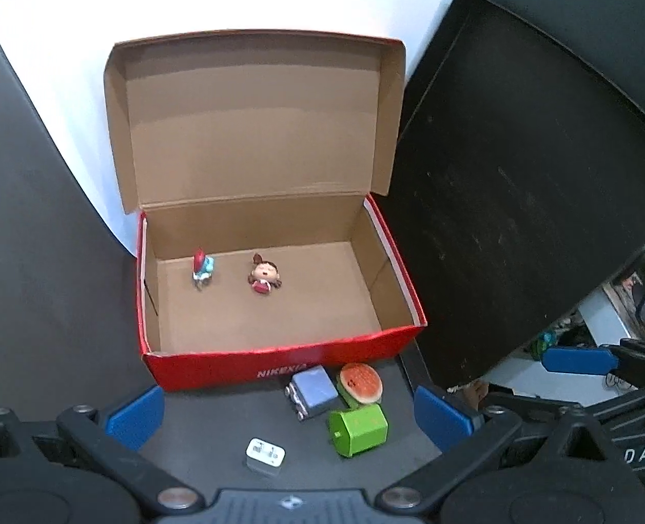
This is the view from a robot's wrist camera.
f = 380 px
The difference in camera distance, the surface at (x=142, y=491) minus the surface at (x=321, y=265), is -51 cm.
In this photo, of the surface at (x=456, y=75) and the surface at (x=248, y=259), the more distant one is the surface at (x=248, y=259).
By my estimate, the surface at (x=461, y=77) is 44 cm from the camera.
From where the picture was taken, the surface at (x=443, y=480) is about 6 cm away.
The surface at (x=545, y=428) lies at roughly 8 cm from the camera.
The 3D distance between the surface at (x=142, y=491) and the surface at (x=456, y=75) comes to 53 cm.
